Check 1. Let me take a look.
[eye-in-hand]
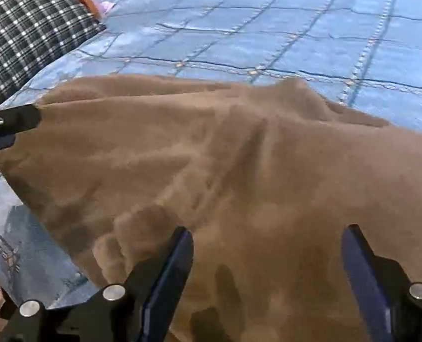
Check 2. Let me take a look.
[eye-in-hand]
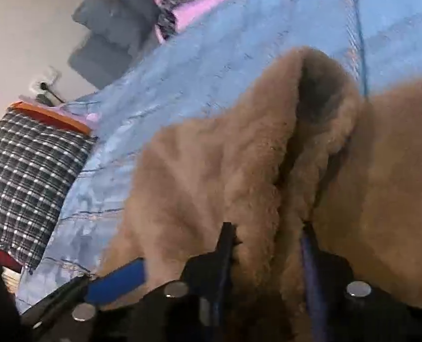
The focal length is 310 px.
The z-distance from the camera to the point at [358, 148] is 124mm.
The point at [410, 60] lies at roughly 216mm from the camera.
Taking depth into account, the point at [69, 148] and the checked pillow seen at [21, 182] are 189mm apart.
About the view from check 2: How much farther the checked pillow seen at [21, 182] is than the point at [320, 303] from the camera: 694mm.
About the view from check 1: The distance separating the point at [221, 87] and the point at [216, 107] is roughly 47mm.
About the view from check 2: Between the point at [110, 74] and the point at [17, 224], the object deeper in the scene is the point at [110, 74].
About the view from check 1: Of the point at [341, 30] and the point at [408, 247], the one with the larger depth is the point at [341, 30].
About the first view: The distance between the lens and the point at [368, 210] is 137mm.
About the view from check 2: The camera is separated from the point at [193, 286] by 86mm.
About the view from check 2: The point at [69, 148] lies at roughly 871mm from the camera.
